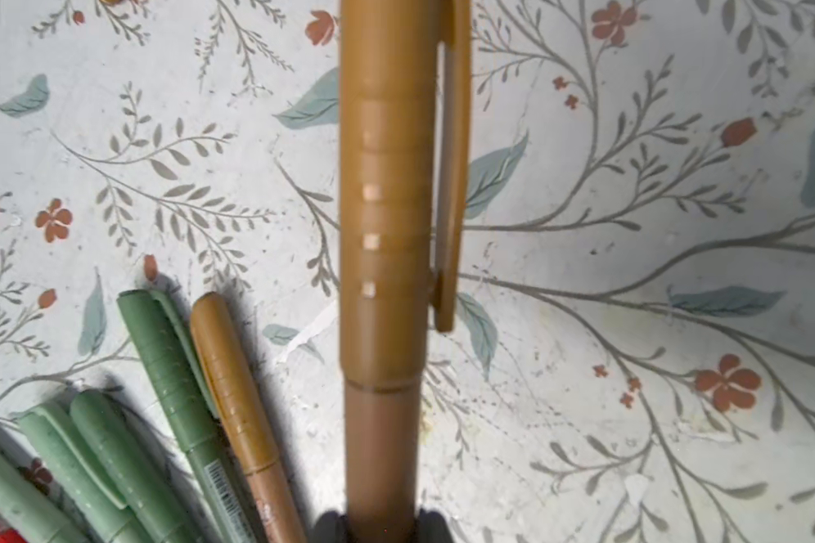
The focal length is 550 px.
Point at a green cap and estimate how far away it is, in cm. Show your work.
Position in the image: (148, 311)
Endpoints: (140, 290), (205, 441)
Apparent size = √((205 - 140)² + (441 - 290)²) = 164 px
Physical size ≈ 5.5 cm
Distance from the camera = focal length × physical size / apparent size = 550 × 5.5 / 164 = 18.4 cm
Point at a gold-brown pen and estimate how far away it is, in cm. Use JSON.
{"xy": [219, 352], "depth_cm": 18.8}
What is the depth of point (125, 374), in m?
0.211
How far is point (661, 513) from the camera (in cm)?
16.3
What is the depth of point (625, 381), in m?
0.166
